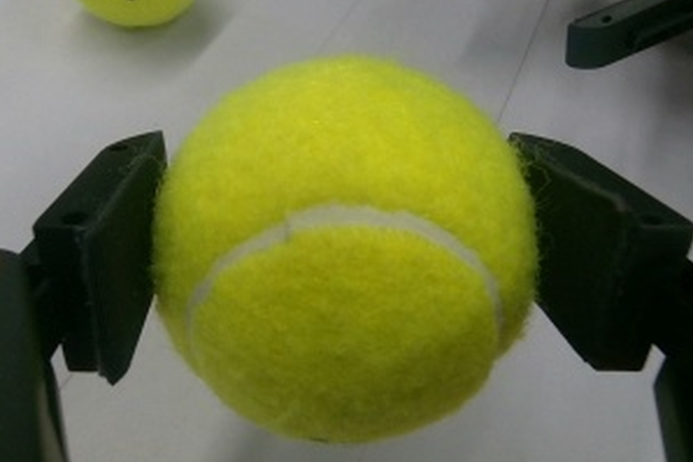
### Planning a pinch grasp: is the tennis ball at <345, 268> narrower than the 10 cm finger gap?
yep

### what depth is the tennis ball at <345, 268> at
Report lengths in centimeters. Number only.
7.2

